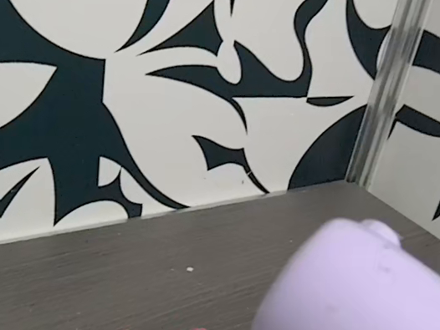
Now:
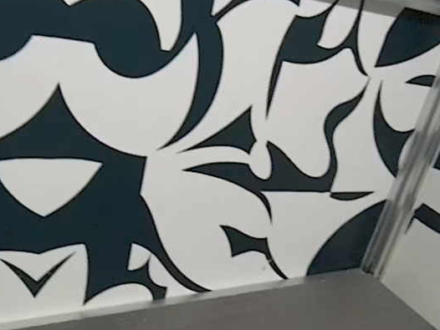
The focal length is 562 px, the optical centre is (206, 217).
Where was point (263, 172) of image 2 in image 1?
[232, 76]
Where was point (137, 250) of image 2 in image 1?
[106, 164]
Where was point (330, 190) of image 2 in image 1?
[306, 94]
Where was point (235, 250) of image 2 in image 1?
[211, 162]
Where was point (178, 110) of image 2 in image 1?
[134, 6]
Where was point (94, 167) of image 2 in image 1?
[49, 72]
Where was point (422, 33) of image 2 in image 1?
out of view
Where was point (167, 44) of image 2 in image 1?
out of view
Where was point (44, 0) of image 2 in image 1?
out of view
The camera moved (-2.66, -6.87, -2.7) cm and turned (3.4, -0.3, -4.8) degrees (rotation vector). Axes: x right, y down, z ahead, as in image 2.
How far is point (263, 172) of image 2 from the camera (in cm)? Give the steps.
Same point in image 1: (232, 76)
Lens distortion: small, but non-square pixels can throw off triangulation
Depth: about 76.1 cm
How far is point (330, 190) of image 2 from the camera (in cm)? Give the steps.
Same point in image 1: (306, 94)
Lens distortion: small, but non-square pixels can throw off triangulation
Depth: about 85.6 cm
